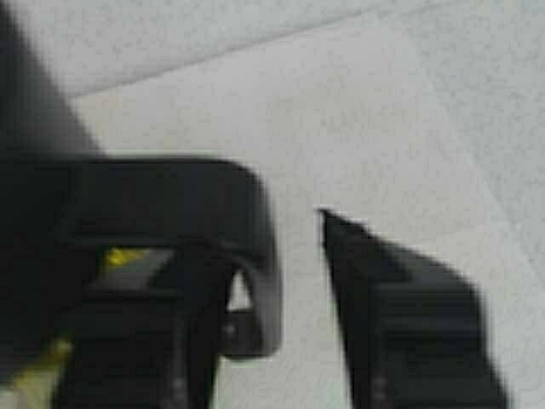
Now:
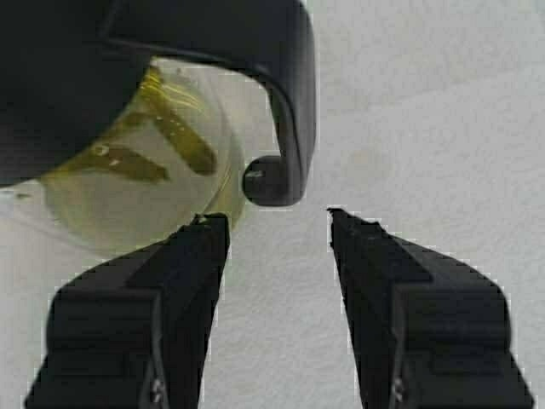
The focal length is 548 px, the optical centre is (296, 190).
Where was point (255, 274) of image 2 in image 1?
out of view
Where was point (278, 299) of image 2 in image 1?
out of view
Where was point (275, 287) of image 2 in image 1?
out of view
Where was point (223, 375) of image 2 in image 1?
out of view
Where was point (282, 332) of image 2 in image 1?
out of view
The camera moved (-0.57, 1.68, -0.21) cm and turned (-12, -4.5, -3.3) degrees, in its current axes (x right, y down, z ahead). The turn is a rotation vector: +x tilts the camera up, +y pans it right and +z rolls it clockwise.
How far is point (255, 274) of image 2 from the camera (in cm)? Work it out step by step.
Match in image 1: out of view, so can't triangulate
Estimated depth ≈ 22.9 cm
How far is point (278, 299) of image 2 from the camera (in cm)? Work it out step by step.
Match in image 1: out of view, so can't triangulate
Estimated depth ≈ 22.6 cm
